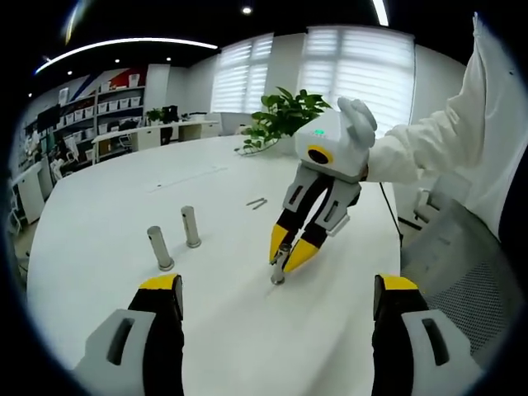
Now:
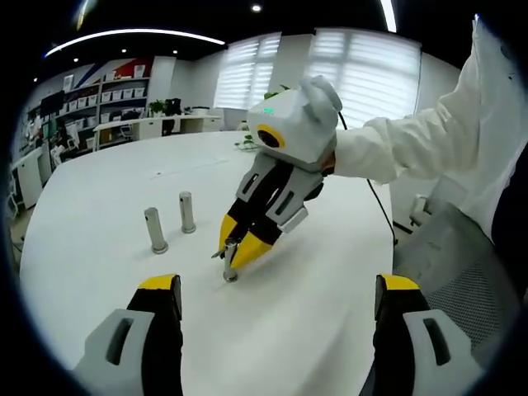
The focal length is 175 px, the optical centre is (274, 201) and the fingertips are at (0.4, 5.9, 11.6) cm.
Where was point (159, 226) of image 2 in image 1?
[163, 244]
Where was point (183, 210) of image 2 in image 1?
[187, 225]
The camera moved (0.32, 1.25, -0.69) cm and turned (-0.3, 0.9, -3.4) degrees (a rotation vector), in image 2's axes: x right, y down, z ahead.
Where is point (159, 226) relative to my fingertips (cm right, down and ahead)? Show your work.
In image 1: (163, 244)
Lens distortion: too large to triangulate
Depth: about 19.2 cm
Right of the camera: about -15.2 cm
Down from the camera: about 3.4 cm
Offset = (right, down, depth) - fingertips = (-15.2, 3.4, 19.2) - (0.4, 5.9, 11.6) = (-15.6, -2.5, 7.6) cm
Between the fingers? no
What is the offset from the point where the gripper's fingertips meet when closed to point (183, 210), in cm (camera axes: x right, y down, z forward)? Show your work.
In image 1: (187, 225)
Lens distortion: small
With the camera's turn undone = (187, 225) rotated by (0.3, -0.9, 3.4) degrees = (182, 219)
Parallax in y = 219 - 210 = 9 px, too small to triangulate
Depth: about 23.4 cm
Right of the camera: about -13.5 cm
Down from the camera: about 1.4 cm
Offset = (right, down, depth) - fingertips = (-13.5, 1.4, 23.4) - (0.4, 5.9, 11.6) = (-13.9, -4.5, 11.8) cm
Between the fingers? no
